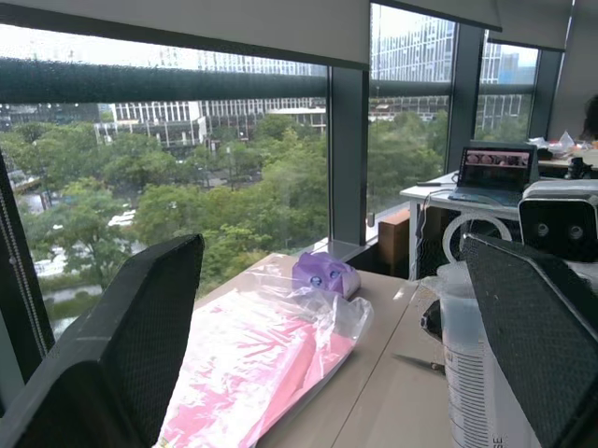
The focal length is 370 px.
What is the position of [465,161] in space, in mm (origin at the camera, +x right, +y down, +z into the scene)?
(634, -257, 1410)

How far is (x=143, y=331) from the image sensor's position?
6.6cm

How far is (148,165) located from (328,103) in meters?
0.648

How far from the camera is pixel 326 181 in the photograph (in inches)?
51.72

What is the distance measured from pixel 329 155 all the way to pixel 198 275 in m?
1.239

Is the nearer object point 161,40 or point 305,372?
point 305,372

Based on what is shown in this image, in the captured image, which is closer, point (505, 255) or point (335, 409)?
point (505, 255)

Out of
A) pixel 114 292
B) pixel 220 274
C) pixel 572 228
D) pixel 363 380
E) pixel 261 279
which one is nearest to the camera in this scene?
pixel 114 292

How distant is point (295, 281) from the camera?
70.2cm

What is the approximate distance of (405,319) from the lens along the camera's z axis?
0.631m

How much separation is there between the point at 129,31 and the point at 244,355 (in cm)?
52.3

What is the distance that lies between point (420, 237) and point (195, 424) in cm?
106.0

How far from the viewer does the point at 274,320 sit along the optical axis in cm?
59.3

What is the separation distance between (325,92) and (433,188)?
53.3cm

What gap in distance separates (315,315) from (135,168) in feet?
1.749

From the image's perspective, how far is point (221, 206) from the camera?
1.016m

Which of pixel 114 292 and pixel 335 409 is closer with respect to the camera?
pixel 114 292

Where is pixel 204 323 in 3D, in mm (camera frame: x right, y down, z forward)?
(-145, 145, 578)

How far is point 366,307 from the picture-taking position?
613mm

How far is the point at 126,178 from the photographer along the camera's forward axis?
828mm

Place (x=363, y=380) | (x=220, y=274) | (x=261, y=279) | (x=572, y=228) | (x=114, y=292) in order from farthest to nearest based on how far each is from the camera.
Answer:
(x=220, y=274) > (x=261, y=279) > (x=363, y=380) > (x=572, y=228) > (x=114, y=292)

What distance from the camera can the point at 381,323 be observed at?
62.3 centimetres

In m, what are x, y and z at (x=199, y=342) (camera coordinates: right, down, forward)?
(-0.140, 0.161, 0.533)
